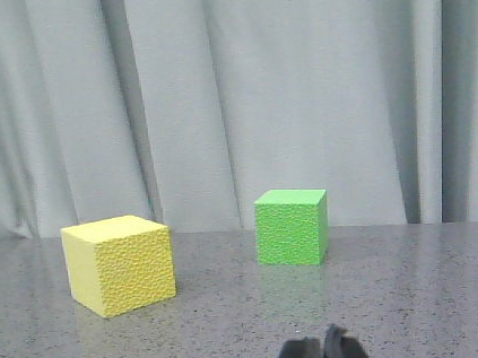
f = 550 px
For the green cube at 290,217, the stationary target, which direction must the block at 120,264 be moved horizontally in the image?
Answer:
Right
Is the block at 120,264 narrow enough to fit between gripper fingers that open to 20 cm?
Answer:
Yes
